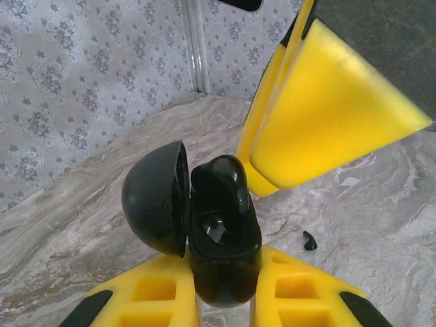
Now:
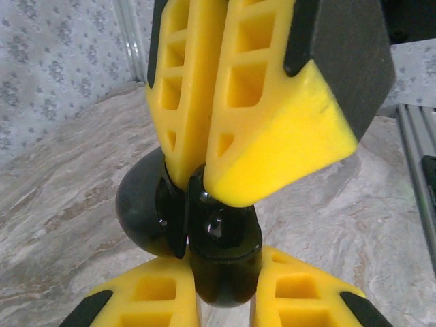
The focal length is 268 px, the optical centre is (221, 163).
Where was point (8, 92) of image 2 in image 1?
[89, 99]
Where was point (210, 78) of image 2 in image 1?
moved
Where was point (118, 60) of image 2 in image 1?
[183, 72]
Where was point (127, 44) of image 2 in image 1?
[192, 57]
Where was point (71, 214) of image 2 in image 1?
hidden
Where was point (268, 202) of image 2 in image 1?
[328, 221]
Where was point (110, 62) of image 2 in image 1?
[175, 73]
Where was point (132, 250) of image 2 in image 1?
hidden
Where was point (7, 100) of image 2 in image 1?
[87, 105]
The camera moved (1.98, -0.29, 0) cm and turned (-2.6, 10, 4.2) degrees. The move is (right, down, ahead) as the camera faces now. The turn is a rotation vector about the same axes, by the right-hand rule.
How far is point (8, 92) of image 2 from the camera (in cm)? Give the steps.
In image 1: (89, 99)
Lens distortion: small
With the camera's turn undone = (89, 99) rotated by (2.6, -10, -4.2) degrees = (17, 91)
Parallax in x = 17 - 8 = 9 px, too small to triangulate
Depth: about 50.9 cm
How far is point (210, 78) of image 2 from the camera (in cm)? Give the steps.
In image 1: it moved, so can't triangulate
Depth: about 8.0 cm
